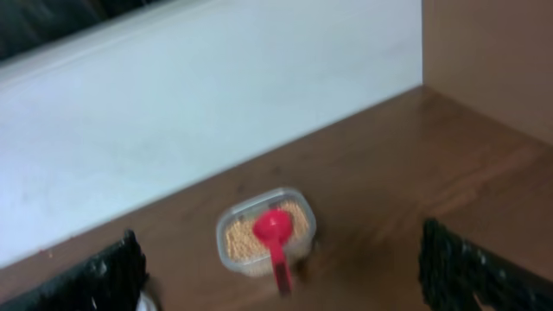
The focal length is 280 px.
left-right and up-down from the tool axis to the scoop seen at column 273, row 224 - left: 0.1 inches, down: 8.5 inches
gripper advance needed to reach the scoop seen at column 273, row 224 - 11.4 inches
